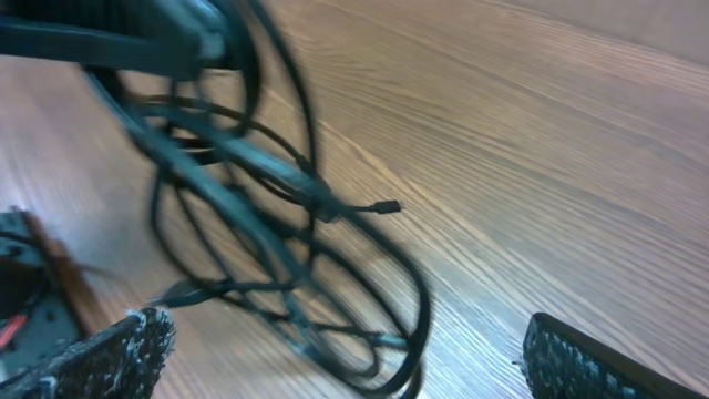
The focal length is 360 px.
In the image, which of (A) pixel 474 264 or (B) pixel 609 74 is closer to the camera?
(A) pixel 474 264

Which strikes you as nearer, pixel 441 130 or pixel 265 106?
pixel 441 130

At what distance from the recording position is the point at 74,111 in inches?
23.56

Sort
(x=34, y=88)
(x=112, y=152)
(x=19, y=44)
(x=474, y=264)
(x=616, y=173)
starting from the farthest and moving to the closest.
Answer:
1. (x=34, y=88)
2. (x=112, y=152)
3. (x=616, y=173)
4. (x=474, y=264)
5. (x=19, y=44)

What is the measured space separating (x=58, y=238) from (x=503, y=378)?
0.543m

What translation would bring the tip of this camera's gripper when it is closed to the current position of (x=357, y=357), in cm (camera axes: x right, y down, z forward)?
(0.6, 11.5, 24.0)

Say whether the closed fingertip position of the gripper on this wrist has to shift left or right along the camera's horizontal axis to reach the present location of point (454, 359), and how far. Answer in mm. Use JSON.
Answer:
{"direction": "right", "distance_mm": 93}

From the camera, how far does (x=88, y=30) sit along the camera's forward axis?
0.308ft

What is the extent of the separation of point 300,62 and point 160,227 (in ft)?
1.073

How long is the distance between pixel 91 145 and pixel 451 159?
1.748ft

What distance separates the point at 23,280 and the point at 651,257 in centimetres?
63.0

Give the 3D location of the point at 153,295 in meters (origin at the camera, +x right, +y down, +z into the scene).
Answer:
(-0.221, 0.109, 0.398)

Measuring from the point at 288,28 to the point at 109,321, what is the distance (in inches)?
20.59

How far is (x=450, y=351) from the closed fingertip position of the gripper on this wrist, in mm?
270

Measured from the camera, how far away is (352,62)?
55.9cm

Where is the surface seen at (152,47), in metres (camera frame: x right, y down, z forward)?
(-0.048, -0.036, 0.085)

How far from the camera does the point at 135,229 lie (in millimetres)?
449

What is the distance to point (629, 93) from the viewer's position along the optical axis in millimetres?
451

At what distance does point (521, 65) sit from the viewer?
19.84 inches

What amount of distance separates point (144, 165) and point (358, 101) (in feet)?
1.039

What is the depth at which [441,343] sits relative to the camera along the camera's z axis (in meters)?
0.331

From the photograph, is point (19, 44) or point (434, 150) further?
point (434, 150)

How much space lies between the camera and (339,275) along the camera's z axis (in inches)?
14.93

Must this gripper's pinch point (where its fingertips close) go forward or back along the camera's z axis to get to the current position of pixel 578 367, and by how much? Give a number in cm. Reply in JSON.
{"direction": "back", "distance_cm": 2.1}

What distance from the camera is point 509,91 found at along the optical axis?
0.482 meters

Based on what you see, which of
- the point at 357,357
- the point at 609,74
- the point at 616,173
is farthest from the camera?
the point at 609,74

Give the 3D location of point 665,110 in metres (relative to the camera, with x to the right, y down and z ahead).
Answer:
(0.379, -0.106, 0.430)
